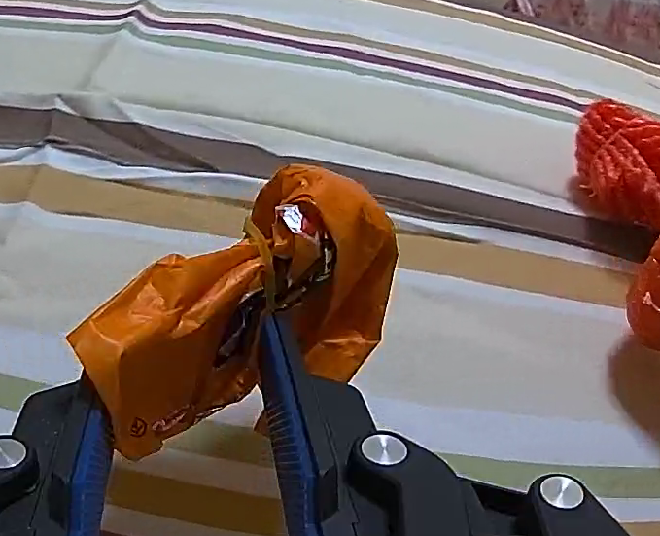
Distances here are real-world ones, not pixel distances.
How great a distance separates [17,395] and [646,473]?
0.22 m

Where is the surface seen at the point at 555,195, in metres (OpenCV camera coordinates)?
(0.118, -0.034, 0.292)

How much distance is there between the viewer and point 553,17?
77.2cm

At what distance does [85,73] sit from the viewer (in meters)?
0.28

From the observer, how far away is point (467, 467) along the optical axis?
18.1 cm

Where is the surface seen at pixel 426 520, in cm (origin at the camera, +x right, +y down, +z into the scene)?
(1.3, 3.1, 7.0)

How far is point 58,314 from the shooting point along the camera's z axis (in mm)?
184

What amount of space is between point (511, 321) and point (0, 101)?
25.5 cm

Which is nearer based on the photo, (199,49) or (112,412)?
(112,412)

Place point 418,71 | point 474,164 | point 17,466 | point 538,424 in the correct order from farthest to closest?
point 418,71 → point 474,164 → point 538,424 → point 17,466

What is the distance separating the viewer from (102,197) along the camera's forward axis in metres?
0.22

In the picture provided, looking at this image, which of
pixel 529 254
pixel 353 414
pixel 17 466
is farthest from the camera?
pixel 529 254

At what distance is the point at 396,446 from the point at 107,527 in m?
0.10

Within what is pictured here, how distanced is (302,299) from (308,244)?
0.039 feet

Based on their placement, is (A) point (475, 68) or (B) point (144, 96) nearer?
(B) point (144, 96)

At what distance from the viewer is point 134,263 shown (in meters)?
0.21

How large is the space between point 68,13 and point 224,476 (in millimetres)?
310

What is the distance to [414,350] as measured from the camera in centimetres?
20.8

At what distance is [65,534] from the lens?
64mm

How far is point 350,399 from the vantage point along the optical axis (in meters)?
0.10

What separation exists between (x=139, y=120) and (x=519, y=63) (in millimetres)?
275

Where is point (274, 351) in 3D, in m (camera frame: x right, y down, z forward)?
(-0.010, 0.015, 0.107)

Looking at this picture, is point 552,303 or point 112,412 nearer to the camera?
point 112,412
